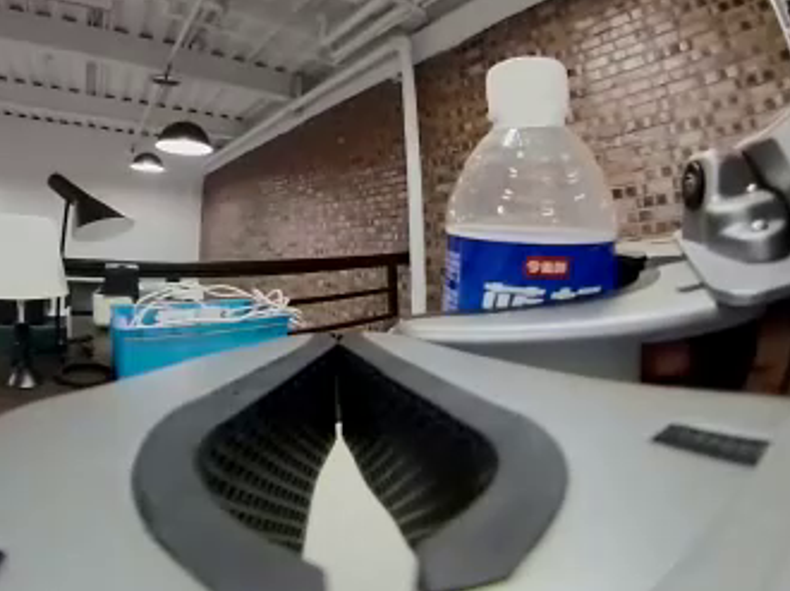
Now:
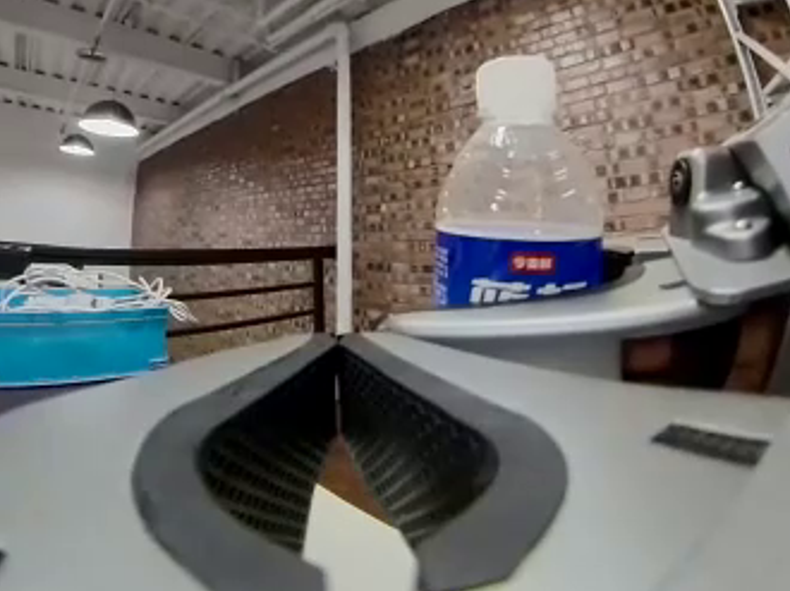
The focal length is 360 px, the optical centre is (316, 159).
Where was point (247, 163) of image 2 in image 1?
[315, 175]
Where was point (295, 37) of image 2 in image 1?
[357, 51]
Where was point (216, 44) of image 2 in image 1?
[279, 62]
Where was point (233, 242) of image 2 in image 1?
[303, 252]
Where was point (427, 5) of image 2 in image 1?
[486, 15]
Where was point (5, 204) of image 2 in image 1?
hidden
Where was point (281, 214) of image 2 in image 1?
[351, 222]
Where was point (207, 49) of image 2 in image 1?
[270, 67]
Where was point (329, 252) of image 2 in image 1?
[401, 258]
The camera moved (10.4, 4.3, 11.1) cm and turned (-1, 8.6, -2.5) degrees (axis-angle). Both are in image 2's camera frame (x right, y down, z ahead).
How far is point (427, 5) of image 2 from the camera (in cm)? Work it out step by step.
In image 1: (486, 15)
Lens distortion: too large to triangulate
Depth ≈ 204.6 cm
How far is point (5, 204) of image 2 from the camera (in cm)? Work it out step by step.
In image 1: hidden, so can't triangulate
Depth ≈ 375.7 cm
